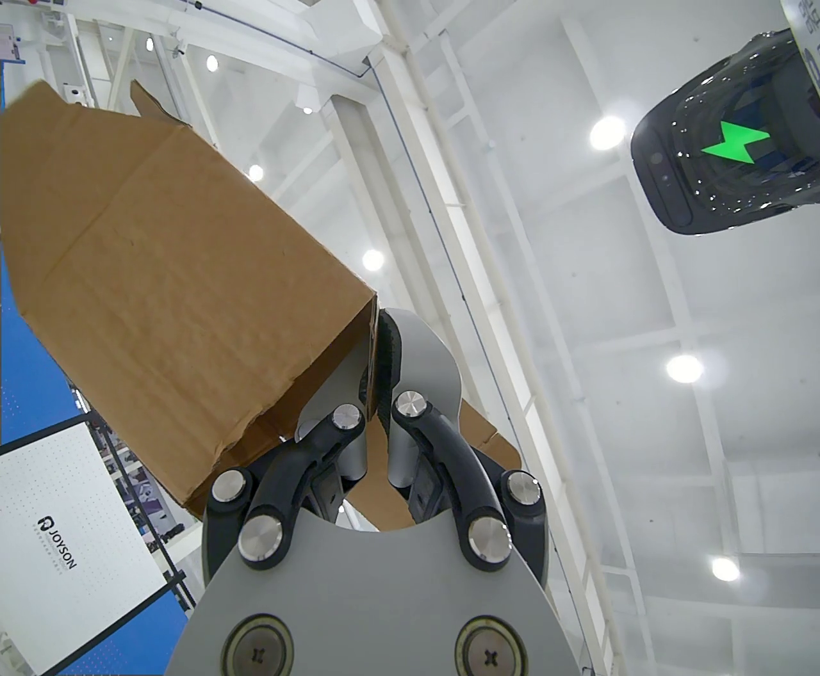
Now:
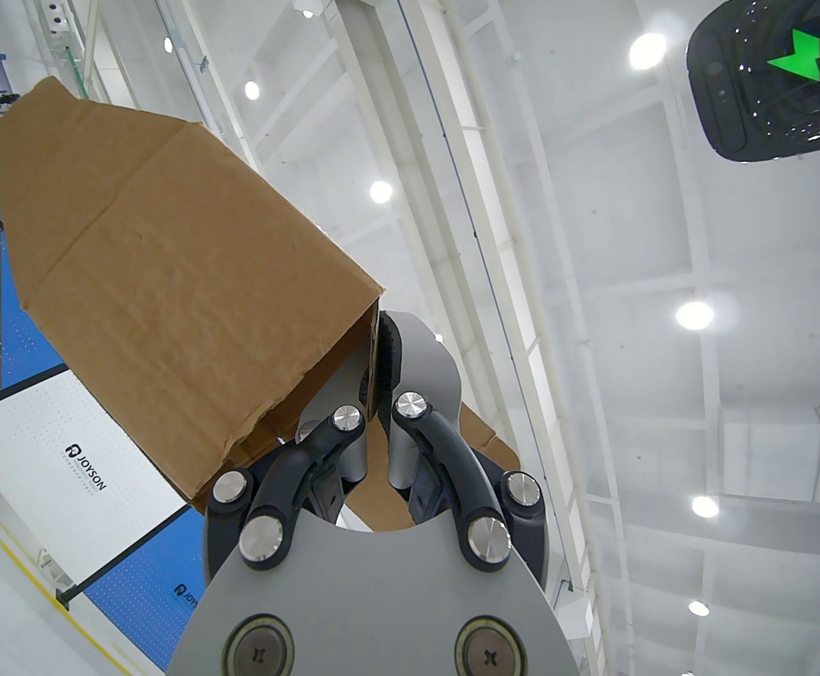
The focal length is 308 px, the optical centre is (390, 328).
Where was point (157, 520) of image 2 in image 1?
[129, 606]
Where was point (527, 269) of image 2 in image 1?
[516, 328]
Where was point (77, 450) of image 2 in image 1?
[49, 523]
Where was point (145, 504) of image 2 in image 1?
[117, 586]
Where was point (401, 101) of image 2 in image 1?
[391, 182]
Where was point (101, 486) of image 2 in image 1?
[71, 565]
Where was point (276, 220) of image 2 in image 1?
moved
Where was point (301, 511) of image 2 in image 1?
on the gripper
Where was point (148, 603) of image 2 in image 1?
out of view
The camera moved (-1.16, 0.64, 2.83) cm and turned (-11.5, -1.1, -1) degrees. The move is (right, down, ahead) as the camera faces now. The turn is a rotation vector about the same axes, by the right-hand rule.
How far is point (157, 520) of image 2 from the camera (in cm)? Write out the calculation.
Same point in image 1: (129, 606)
Lens distortion: too large to triangulate
Depth by eye ≈ 232.0 cm
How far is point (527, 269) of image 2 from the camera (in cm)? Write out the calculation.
Same point in image 1: (516, 328)
Lens distortion: small
Without the rotation = (516, 328) rotated by (11.5, 1.1, 1) degrees = (526, 267)
Shift in y = 267 − 269 = -2 px, too small to triangulate
Depth by eye ≈ 379.9 cm
